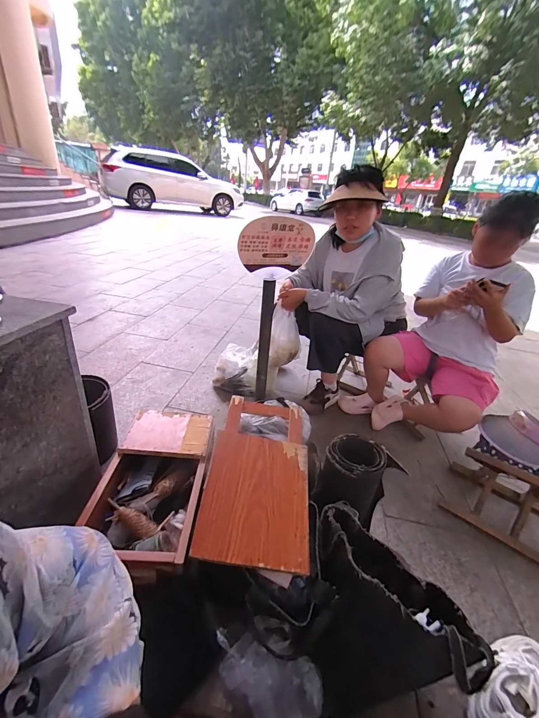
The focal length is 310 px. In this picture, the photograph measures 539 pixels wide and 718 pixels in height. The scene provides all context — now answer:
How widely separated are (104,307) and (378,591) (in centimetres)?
216.2

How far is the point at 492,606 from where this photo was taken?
727 mm

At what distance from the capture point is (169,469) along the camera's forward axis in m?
0.83

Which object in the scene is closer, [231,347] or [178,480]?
[178,480]

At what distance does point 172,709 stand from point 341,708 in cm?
30.0

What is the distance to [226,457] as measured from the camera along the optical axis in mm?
697

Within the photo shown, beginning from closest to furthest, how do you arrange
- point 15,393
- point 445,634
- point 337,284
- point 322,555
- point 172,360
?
point 445,634 < point 15,393 < point 322,555 < point 337,284 < point 172,360

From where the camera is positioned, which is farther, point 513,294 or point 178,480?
point 513,294

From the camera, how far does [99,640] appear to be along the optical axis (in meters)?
0.22

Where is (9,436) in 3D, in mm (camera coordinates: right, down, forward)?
(-489, 146, 579)

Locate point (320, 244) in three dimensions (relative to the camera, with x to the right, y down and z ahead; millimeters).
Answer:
(202, -455, 1225)

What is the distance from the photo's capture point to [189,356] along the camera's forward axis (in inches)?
62.26

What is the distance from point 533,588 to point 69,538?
1.06m

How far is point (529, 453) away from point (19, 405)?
4.212ft

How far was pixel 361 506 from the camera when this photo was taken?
757mm

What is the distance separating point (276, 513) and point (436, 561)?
0.50m

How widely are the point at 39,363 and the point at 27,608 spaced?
54.3cm

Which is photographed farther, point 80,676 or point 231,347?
point 231,347

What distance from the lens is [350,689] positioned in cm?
55.2

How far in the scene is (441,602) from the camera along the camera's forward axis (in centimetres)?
54.4

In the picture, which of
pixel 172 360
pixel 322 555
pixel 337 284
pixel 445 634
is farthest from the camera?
pixel 172 360

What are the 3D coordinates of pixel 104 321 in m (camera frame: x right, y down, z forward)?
(-0.993, -0.224, 1.849)

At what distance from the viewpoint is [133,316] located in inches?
76.13
